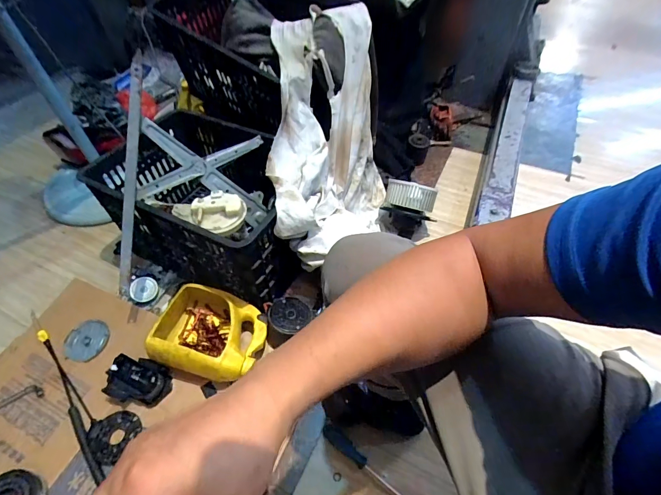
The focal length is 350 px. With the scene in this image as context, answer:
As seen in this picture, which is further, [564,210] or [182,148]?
[182,148]

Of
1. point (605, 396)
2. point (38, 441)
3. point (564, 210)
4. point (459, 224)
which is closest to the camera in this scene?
point (564, 210)

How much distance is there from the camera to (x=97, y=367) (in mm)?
799

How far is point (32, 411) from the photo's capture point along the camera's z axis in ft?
2.447

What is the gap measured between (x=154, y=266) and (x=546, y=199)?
49.20 inches

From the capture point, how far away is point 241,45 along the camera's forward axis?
88.1cm

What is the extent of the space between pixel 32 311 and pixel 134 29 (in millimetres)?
1156

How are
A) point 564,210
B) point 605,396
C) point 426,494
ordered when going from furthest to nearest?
point 426,494 > point 605,396 > point 564,210

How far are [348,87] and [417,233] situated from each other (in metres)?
0.454

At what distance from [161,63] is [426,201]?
120.3cm

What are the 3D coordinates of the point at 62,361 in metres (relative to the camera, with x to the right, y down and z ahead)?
(-0.618, 0.262, 0.805)

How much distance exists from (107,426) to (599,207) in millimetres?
877

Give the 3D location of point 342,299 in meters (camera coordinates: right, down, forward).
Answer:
(0.010, 0.044, 0.295)

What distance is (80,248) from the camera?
104.4cm

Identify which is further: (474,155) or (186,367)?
(474,155)

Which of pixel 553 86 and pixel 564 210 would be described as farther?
pixel 553 86

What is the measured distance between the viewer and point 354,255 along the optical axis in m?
0.387

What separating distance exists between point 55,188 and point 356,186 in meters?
1.018

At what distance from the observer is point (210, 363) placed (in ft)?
2.279

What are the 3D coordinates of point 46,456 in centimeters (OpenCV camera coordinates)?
(-56.3, 41.3, 69.3)

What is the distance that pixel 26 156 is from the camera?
1.359 meters

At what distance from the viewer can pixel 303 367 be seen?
24.0 cm

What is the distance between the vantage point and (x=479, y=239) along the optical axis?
0.300m
